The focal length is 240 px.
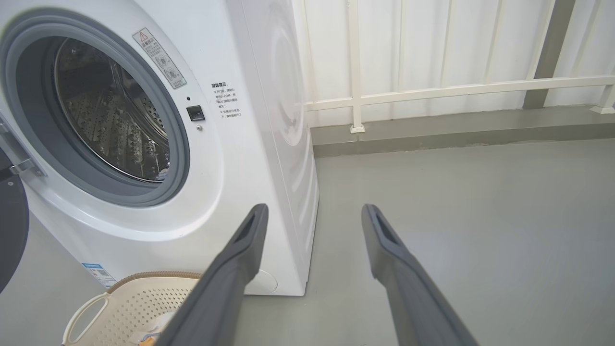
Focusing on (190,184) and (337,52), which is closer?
(190,184)

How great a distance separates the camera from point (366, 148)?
3.514 feet

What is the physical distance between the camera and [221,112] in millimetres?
324

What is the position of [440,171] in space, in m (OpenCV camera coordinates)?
(0.501, 0.001, 0.878)

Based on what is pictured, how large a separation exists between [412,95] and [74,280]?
1.414m

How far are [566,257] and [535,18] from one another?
0.919m

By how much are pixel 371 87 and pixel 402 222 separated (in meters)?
0.649

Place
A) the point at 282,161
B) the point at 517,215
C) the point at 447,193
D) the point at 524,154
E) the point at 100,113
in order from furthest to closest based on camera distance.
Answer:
1. the point at 524,154
2. the point at 447,193
3. the point at 517,215
4. the point at 100,113
5. the point at 282,161

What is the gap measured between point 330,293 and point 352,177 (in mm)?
486

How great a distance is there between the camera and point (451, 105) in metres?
1.123

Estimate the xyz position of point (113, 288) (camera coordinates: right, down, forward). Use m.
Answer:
(-0.430, 0.261, 0.500)

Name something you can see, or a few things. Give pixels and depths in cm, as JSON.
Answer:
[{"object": "white railing", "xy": [433, 91], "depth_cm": 102.8}, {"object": "raised grey kerb", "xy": [456, 130], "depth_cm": 100.2}]

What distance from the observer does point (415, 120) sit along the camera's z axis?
45.60 inches

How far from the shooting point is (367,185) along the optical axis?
88.1 centimetres

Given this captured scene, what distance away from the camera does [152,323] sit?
553mm

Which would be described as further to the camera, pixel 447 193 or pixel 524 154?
pixel 524 154

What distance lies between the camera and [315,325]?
19.75 inches

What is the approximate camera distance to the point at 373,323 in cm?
48.5
